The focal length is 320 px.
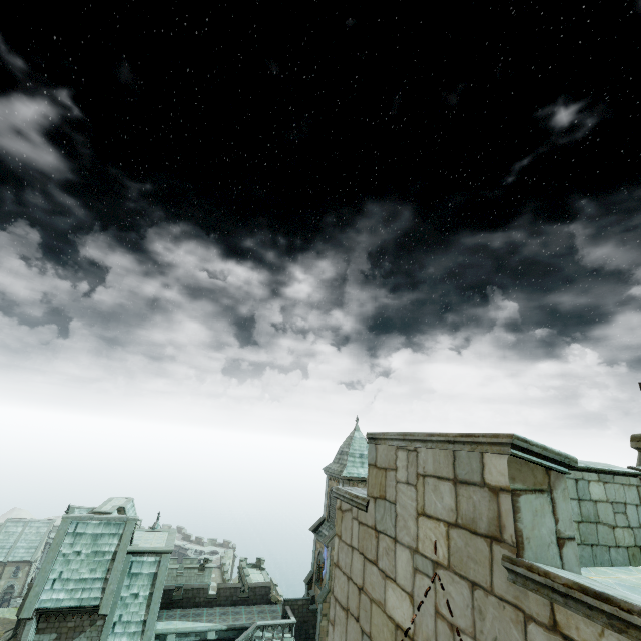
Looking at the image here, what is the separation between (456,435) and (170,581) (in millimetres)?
59420

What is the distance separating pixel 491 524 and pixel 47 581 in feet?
115

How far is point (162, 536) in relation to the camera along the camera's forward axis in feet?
103

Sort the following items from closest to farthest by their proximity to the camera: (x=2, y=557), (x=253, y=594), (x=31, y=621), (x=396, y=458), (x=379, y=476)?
1. (x=396, y=458)
2. (x=379, y=476)
3. (x=31, y=621)
4. (x=253, y=594)
5. (x=2, y=557)

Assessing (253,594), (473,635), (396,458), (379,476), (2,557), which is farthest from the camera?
(2,557)

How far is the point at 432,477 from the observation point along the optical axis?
3203 mm

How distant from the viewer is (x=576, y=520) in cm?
581

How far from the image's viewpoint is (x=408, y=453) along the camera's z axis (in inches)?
144

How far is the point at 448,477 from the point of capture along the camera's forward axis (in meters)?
3.02

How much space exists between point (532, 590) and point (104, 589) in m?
34.1

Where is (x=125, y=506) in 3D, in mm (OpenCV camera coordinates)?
(-28035, 26738, 46125)

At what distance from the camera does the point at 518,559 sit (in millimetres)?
2242

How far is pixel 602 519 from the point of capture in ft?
19.8

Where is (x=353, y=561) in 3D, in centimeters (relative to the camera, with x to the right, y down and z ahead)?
(43, 319, 425)

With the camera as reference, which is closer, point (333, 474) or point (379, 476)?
point (379, 476)

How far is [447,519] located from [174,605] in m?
40.6

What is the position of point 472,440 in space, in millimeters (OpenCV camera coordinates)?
(1324, 1044, 2797)

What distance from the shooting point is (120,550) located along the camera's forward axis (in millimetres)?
26094

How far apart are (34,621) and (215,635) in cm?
1387

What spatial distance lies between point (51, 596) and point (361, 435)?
29.2 meters

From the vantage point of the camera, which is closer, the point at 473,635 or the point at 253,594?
the point at 473,635

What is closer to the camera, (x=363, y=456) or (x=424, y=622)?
(x=424, y=622)

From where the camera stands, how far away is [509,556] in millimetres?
2303
